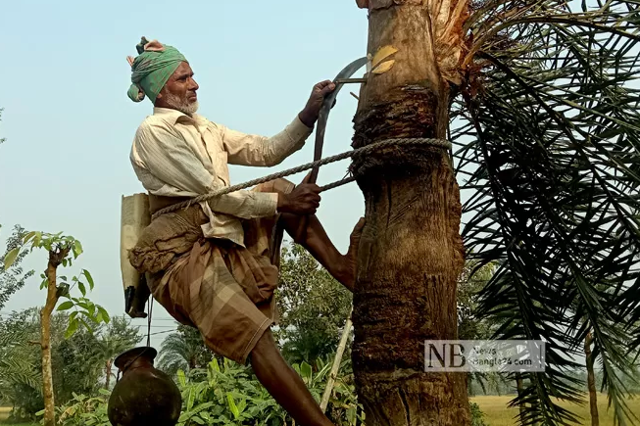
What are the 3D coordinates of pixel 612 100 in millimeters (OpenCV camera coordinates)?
(1558, -601, 3631)

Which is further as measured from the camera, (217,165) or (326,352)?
(326,352)

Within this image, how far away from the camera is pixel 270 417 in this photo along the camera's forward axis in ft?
26.8

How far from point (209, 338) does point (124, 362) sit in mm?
708

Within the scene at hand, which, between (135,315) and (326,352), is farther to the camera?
(326,352)

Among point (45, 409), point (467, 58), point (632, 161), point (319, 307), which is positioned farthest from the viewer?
point (319, 307)

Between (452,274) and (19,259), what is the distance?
15.4m

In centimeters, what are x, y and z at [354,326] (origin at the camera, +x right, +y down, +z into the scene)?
(12, 40, 240)

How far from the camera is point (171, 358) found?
1483 centimetres

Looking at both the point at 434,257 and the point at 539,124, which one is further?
the point at 539,124

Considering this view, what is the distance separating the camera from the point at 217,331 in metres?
2.48

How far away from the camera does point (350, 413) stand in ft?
25.3

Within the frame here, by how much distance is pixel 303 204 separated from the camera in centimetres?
276

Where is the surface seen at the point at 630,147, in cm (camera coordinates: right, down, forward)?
(160, -34, 351)

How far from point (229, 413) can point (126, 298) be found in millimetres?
5940

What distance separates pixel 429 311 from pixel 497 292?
1.69 metres

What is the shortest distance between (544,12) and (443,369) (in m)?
2.09

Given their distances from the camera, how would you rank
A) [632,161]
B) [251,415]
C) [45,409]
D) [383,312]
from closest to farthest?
1. [383,312]
2. [632,161]
3. [45,409]
4. [251,415]

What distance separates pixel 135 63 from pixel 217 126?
17.7 inches

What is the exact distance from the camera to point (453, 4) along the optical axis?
2807 millimetres

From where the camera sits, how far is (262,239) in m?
2.95

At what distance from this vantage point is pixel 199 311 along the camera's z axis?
2.61 metres

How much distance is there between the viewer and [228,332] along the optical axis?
2.48 metres
